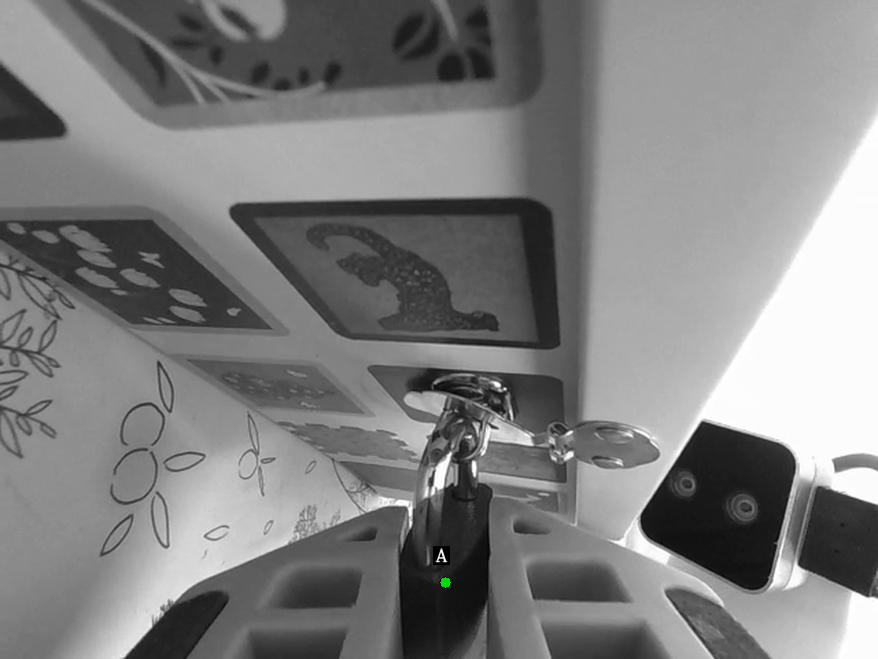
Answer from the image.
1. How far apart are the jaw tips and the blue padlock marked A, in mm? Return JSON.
{"estimate_mm": 22}
